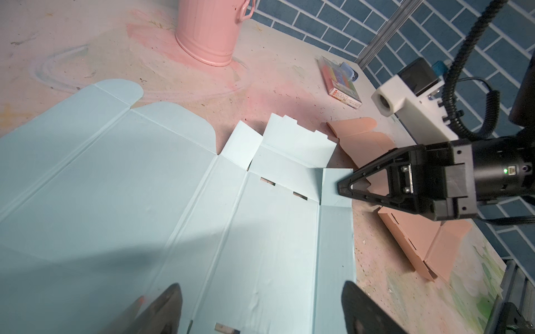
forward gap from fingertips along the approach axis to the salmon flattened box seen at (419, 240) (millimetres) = 194
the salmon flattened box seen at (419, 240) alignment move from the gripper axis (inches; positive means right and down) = (+11.5, +5.9)
